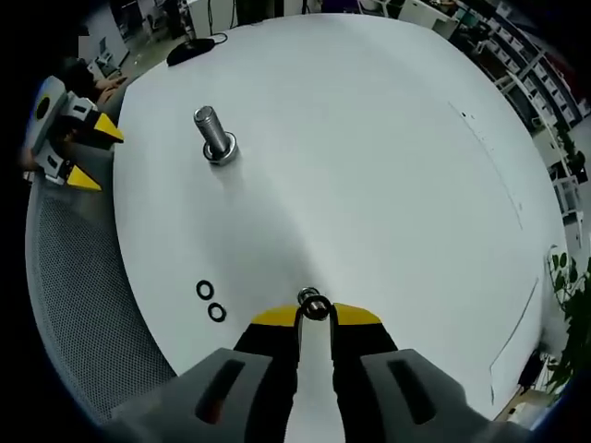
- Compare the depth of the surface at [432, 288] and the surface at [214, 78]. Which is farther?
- the surface at [214, 78]
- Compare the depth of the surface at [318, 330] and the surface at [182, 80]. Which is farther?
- the surface at [182, 80]
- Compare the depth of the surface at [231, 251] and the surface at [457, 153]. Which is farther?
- the surface at [457, 153]
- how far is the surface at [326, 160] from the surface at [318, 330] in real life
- ~16.7 cm
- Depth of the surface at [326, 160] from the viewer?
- ~19.5 cm
